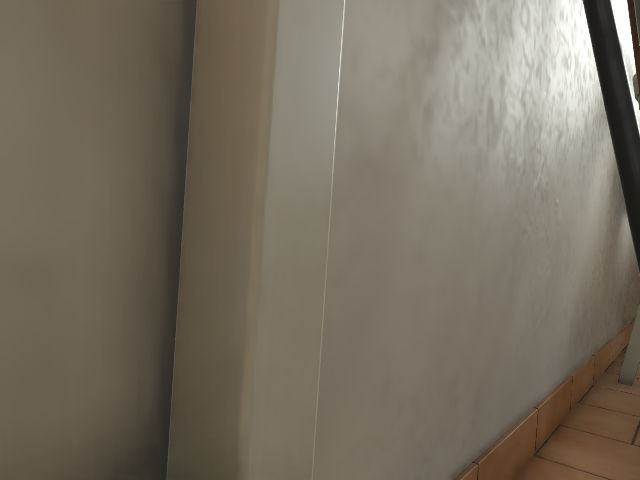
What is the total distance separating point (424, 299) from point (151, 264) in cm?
29.8

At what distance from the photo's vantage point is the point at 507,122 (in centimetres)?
62.5

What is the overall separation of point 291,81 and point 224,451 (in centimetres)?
15.4

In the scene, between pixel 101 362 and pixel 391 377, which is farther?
pixel 391 377

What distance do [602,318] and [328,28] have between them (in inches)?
55.73

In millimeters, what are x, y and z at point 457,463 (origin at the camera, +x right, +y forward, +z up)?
(156, 564, -253)

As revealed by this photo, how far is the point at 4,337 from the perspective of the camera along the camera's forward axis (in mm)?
185

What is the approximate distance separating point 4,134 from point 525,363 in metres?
0.762

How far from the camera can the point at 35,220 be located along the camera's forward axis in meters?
0.191

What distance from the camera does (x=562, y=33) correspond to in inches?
32.10

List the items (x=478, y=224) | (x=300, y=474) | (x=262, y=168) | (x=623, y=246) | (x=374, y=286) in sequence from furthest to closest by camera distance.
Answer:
(x=623, y=246), (x=478, y=224), (x=374, y=286), (x=300, y=474), (x=262, y=168)

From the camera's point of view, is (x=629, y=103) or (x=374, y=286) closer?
(x=374, y=286)

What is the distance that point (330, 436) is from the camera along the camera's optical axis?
0.359 m

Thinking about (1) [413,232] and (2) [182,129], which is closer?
(2) [182,129]

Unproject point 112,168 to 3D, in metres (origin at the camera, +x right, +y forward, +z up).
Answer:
(-0.089, 0.214, 0.031)

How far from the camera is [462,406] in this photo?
565mm

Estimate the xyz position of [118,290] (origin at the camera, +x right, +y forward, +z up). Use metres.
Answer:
(-0.089, 0.220, -0.022)

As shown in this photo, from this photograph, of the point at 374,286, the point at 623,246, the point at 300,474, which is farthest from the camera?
the point at 623,246

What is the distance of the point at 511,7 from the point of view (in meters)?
0.609

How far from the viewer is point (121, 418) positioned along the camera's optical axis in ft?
0.740

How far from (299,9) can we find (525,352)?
69.7cm

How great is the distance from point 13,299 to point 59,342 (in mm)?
26

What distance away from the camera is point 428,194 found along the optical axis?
0.460 metres
